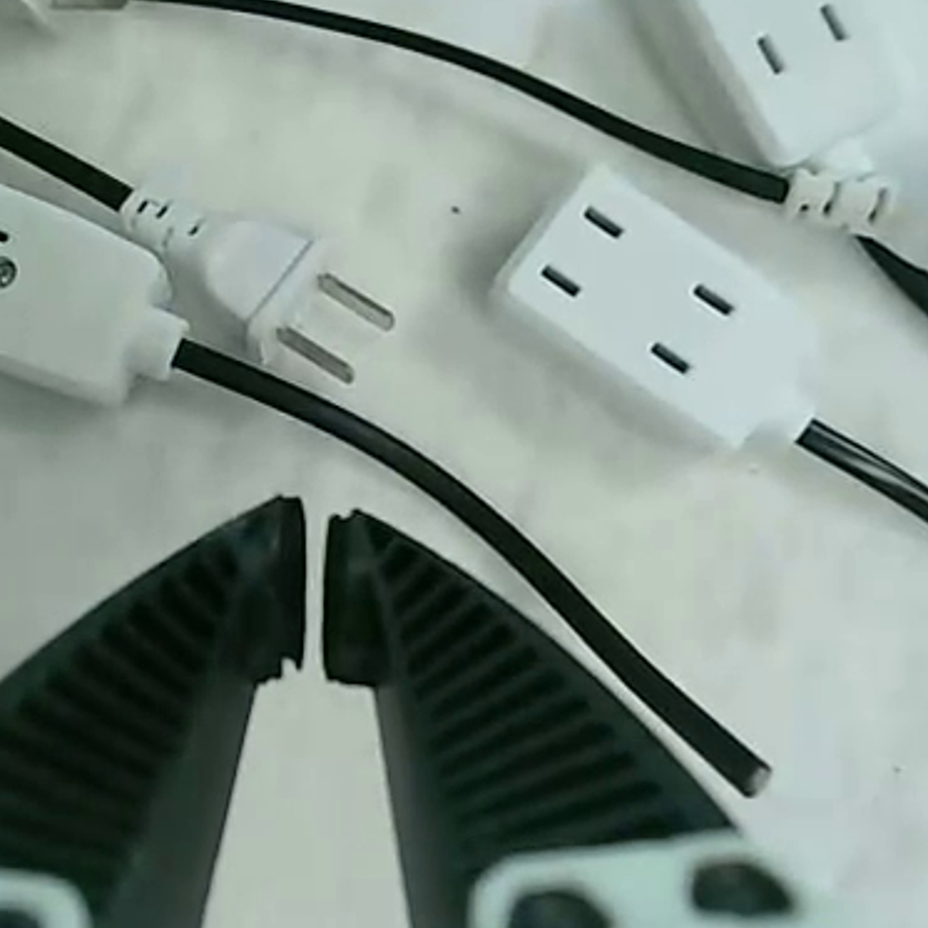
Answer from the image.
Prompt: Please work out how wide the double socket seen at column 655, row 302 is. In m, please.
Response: 0.030

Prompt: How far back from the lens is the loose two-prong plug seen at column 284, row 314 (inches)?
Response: 8.0

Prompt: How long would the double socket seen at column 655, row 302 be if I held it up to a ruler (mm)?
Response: 57

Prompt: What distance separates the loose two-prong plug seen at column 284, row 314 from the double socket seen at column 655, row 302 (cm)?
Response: 6.5

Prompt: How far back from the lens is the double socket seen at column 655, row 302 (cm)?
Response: 18.8

